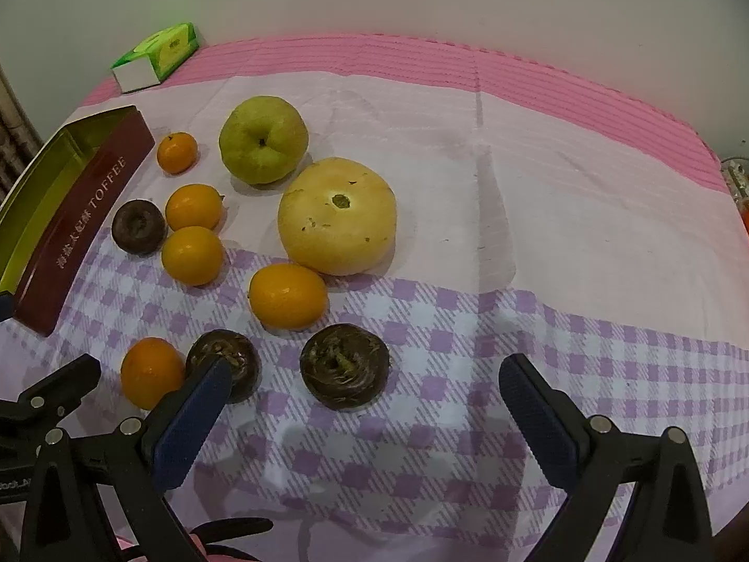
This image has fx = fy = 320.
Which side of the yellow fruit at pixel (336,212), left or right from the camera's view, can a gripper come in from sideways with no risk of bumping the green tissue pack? right
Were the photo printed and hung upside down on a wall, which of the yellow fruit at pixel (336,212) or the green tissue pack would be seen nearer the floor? the green tissue pack
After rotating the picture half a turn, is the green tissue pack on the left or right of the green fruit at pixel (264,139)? right
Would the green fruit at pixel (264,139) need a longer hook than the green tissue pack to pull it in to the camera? no
